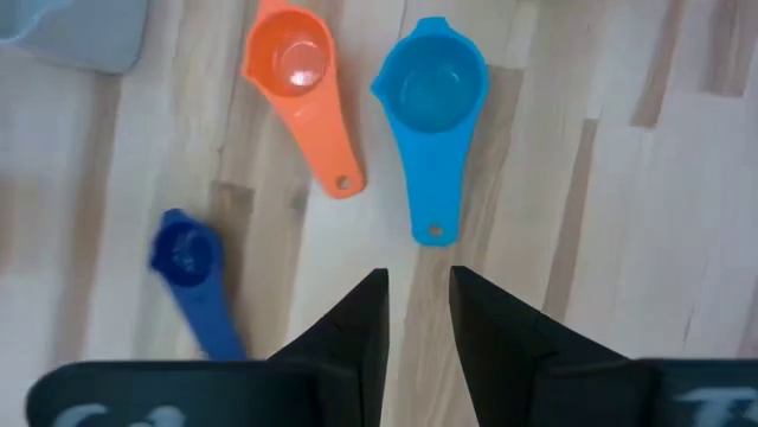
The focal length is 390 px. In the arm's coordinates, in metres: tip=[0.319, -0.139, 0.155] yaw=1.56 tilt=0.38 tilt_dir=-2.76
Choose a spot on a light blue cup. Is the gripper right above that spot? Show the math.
Light blue cup: pixel (430, 84)
Spot straight below the gripper: (432, 246)
Gap right in the picture ≈ -0.001 m
Gap up in the picture ≈ 0.111 m
Picture right, in the arm's axes = (cos(yaw), sin(yaw)) = (cos(1.56), sin(1.56)) = (0.011, 1.000)
Picture up, in the arm's axes = (-sin(yaw), cos(yaw)) = (-1.000, 0.011)
Move = gap right · picture right + gap up · picture up = -0.001 · (0.011, 1.000) + 0.111 · (-1.000, 0.011) = (-0.111, 0.000) m
New position = tip + move = (0.319, -0.139) + (-0.111, 0.000) = (0.208, -0.139) m
Length of the move = √((-0.111)² + 0.000²) = 0.111 m
Lined up (within 0.02 m)? 0.111 ≥ 0.02, so no
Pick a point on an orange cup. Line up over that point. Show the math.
Orange cup: pixel (290, 52)
Spot straight below the gripper: (432, 246)
Gap right in the picture ≈ -0.102 m
Gap up in the picture ≈ 0.139 m
Picture right, in the arm's axes = (cos(yaw), sin(yaw)) = (cos(1.56), sin(1.56)) = (0.011, 1.000)
Picture up, in the arm's axes = (-sin(yaw), cos(yaw)) = (-1.000, 0.011)
Move = gap right · picture right + gap up · picture up = -0.102 · (0.011, 1.000) + 0.139 · (-1.000, 0.011) = (-0.140, -0.100) m
New position = tip + move = (0.319, -0.139) + (-0.140, -0.100) = (0.179, -0.239) m
Length of the move = √((-0.140)² + (-0.100)²) = 0.172 m
Lined up before moving (within 0.02 m)? 0.172 ≥ 0.02, so no
